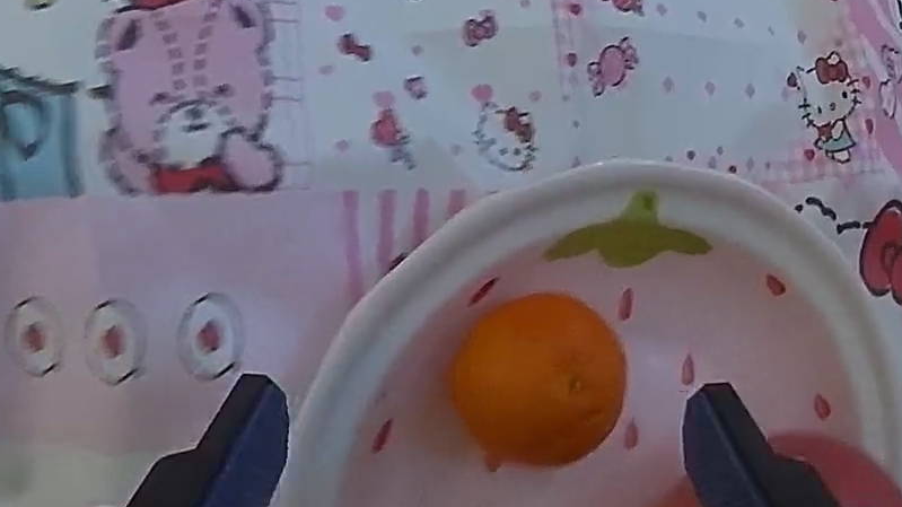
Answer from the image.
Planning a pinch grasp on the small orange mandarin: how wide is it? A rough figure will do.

about 4cm

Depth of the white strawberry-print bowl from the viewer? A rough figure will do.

about 18cm

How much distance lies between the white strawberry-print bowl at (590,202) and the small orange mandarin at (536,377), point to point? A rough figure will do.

about 5cm

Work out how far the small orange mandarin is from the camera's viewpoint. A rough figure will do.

about 16cm

